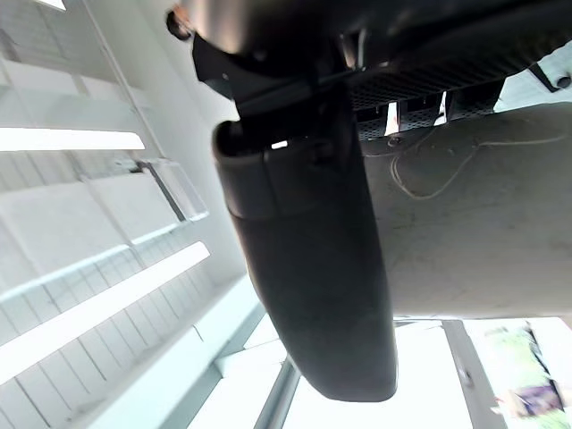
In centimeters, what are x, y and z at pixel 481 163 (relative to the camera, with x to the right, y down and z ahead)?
(5.0, -1.5, 7.2)

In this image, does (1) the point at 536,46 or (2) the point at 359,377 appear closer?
(1) the point at 536,46

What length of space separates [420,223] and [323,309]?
0.119ft

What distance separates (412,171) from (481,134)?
0.068 feet

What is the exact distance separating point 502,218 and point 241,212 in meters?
0.064

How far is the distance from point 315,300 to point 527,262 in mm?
58

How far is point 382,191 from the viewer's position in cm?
7.9

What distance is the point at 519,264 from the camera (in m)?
0.072

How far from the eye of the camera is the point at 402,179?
78 millimetres

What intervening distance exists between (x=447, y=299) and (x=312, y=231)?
0.190 feet

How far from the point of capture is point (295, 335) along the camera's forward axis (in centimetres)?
7.1

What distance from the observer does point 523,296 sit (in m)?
0.075

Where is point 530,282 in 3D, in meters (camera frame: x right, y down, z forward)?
(0.066, 0.018, 0.074)

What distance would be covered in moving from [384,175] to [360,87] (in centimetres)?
2.6

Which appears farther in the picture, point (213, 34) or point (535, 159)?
point (535, 159)

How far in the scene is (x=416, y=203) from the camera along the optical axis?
75 millimetres

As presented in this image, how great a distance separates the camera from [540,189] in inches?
2.58

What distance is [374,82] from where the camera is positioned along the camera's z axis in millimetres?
63

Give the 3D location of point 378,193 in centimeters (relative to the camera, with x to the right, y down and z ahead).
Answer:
(2.5, -0.7, 7.9)

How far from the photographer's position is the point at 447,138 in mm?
77

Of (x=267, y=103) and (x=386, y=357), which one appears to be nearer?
(x=267, y=103)
